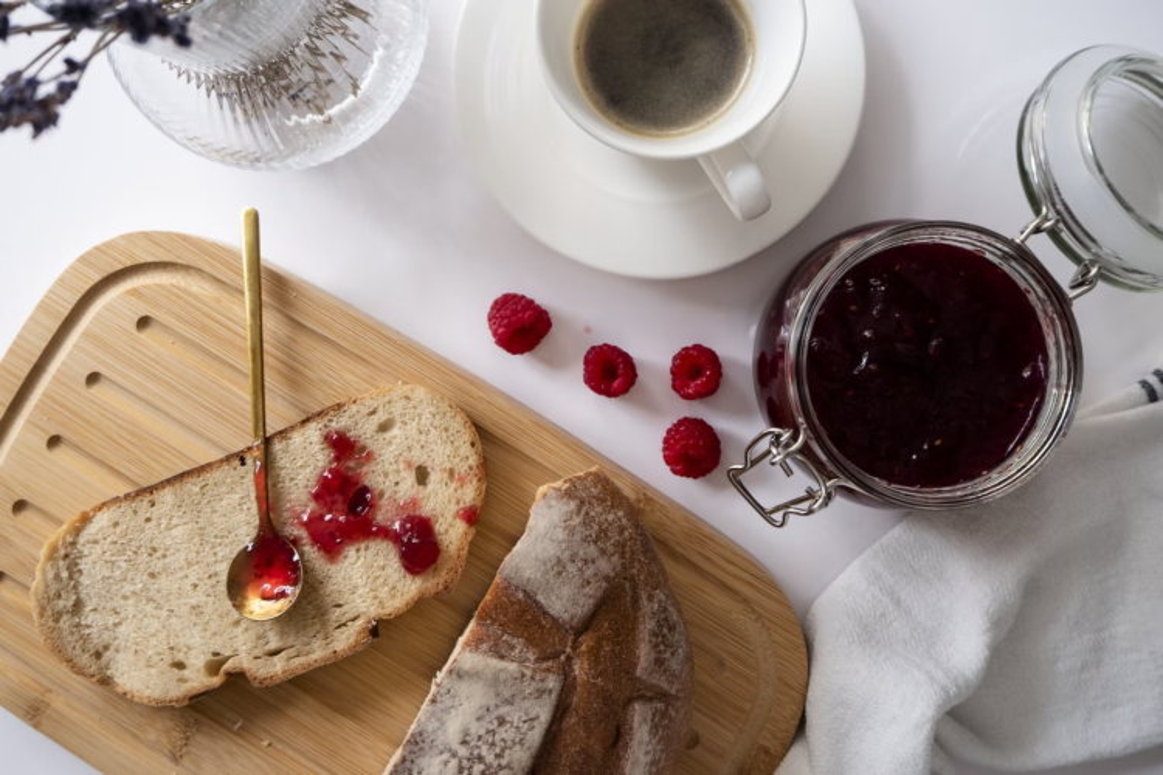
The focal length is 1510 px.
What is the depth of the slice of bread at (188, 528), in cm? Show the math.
Endpoints: (45, 644), (483, 456)
True span ~ 17.1 cm
Span in the image = sqrt((483 - 45)**2 + (644 - 456)**2) = 477 px
Distance from the camera = focal length * true span / span in the image = 1510 * 17.1 / 477 = 54.1 cm
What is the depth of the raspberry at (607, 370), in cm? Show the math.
Endpoints: (582, 371), (636, 371)
True span ~ 1.9 cm
Span in the image = 636 - 582 = 54 px
Distance from the camera = focal length * true span / span in the image = 1510 * 1.9 / 54 = 53.1 cm
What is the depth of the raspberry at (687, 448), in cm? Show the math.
Endpoints: (691, 417), (691, 478)
True span ~ 2.2 cm
Span in the image = 478 - 417 = 61 px
Distance from the camera = focal length * true span / span in the image = 1510 * 2.2 / 61 = 54.5 cm
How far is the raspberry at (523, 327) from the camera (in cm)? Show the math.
Endpoints: (487, 323), (551, 323)
True span ~ 2.3 cm
Span in the image = 551 - 487 = 64 px
Distance from the camera = focal length * true span / span in the image = 1510 * 2.3 / 64 = 54.3 cm
